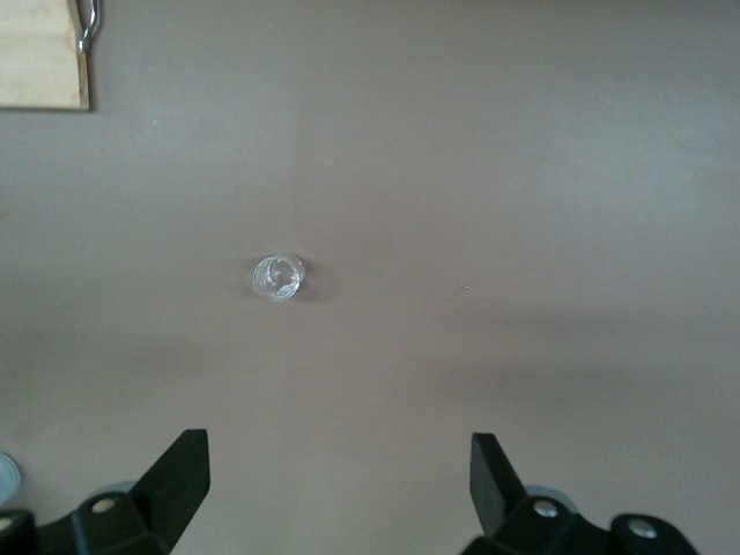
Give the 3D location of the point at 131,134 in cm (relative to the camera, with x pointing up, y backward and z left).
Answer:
(16.6, -51.0, 27.8)

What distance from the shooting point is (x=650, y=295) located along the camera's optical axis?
1.780 feet

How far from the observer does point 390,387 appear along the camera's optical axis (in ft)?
1.849

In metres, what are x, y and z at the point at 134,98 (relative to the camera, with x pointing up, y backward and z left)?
(0.205, -0.503, 0.270)

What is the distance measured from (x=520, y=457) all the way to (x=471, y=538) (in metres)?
0.135

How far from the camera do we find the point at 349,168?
0.516 metres

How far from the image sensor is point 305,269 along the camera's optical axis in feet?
1.762

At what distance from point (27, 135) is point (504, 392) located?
0.646m

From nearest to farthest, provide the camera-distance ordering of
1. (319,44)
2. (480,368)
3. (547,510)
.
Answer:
(547,510) → (319,44) → (480,368)

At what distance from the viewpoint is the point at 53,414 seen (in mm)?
571

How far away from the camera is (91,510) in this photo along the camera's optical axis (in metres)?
0.101

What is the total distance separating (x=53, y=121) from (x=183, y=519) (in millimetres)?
550

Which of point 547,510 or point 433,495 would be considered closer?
point 547,510

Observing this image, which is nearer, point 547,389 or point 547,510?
point 547,510

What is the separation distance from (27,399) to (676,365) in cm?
82.8

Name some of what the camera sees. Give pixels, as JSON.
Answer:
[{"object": "glass", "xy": [279, 278]}]

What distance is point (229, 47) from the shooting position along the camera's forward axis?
49.3 centimetres

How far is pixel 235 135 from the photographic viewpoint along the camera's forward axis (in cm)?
51.0
